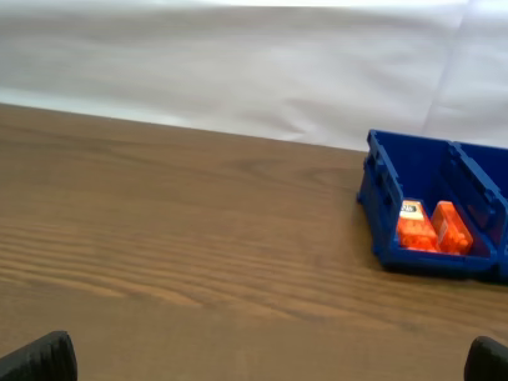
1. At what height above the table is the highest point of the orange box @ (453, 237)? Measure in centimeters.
4.9 cm
